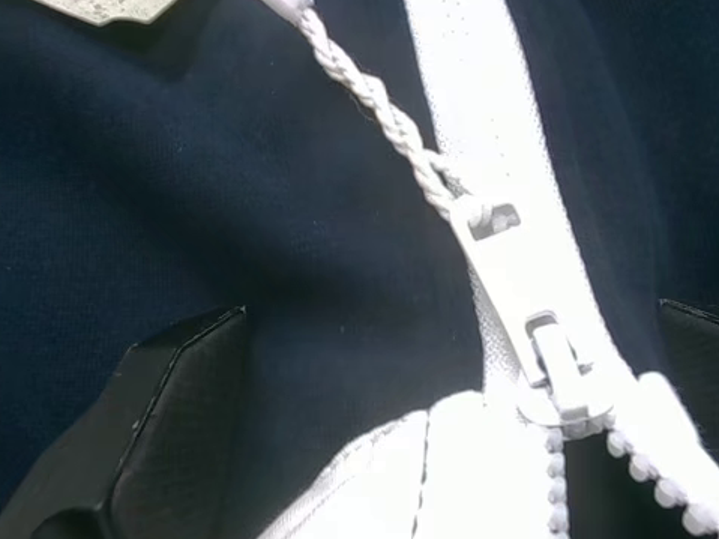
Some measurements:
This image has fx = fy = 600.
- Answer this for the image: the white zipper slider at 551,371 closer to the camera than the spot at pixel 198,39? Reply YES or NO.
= YES.
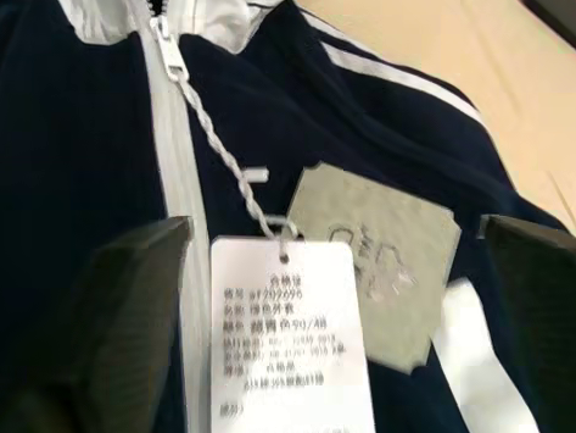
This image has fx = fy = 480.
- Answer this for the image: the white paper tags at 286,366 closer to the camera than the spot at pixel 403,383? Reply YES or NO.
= YES.
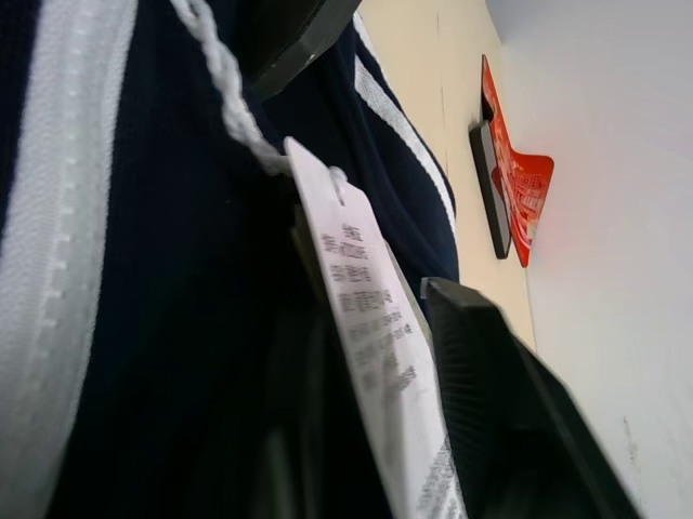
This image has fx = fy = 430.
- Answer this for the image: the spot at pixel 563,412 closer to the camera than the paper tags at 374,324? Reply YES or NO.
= YES.
